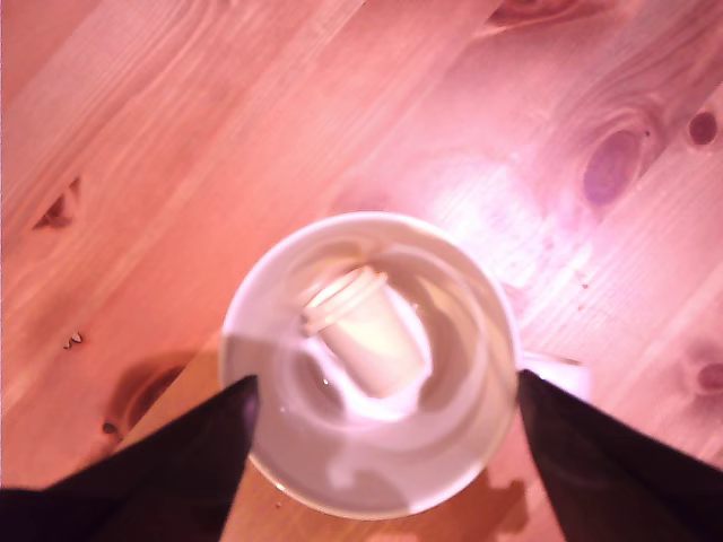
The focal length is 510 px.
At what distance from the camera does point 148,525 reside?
8.3 centimetres

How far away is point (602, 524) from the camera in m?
0.093

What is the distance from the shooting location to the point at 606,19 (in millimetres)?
218

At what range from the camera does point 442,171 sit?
21.7cm

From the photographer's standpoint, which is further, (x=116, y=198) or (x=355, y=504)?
(x=116, y=198)

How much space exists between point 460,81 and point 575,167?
0.060 metres

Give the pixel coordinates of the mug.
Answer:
[480, 298]

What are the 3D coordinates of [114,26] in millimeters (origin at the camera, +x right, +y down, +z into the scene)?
(-109, -109, 230)

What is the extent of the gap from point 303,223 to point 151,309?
2.94 inches

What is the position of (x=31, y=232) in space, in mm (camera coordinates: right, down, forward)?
(-144, -17, 226)

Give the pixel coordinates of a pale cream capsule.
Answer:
[366, 330]

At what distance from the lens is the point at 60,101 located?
0.751ft

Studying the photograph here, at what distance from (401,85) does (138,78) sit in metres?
0.116

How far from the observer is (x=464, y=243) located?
21.4cm

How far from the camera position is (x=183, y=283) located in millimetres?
220

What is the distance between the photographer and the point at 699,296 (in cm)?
20.8

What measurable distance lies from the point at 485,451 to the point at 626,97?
165 millimetres
